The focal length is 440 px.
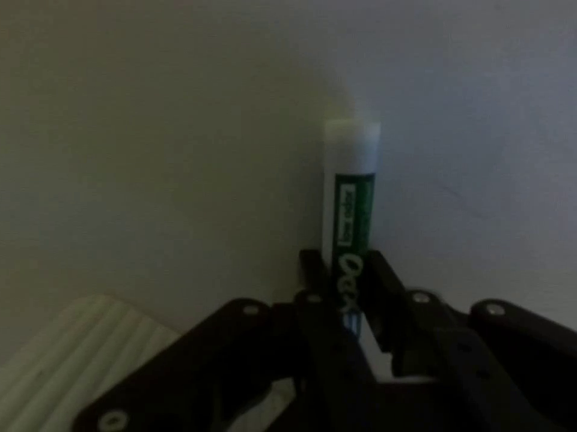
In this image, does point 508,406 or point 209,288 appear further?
point 209,288

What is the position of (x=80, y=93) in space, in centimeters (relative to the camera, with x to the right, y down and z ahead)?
(-7.4, -4.4, 15.3)

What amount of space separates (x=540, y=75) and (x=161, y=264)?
0.152 metres

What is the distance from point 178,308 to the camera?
0.578 feet

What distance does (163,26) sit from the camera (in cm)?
14.8

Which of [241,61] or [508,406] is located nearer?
[508,406]

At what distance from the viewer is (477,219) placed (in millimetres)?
170

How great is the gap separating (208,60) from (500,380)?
127 millimetres

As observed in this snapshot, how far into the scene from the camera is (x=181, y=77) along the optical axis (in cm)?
15.2

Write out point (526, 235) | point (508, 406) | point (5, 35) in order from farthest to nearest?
1. point (526, 235)
2. point (5, 35)
3. point (508, 406)

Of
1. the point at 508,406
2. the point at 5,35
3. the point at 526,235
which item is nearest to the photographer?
the point at 508,406

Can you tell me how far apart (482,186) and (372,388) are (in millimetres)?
107

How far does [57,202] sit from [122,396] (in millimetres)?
103

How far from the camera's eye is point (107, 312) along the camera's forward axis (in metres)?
0.171

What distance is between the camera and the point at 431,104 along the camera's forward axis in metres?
0.158

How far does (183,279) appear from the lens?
17.3 centimetres

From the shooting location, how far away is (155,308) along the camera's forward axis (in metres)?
0.176

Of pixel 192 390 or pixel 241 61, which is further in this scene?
pixel 241 61

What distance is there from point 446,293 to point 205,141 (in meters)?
0.111

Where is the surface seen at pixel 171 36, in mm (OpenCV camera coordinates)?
(-40, -61, 149)

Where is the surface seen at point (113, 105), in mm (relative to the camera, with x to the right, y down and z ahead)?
(-62, -39, 154)

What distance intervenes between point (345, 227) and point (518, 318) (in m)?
0.057

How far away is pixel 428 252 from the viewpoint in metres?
0.173
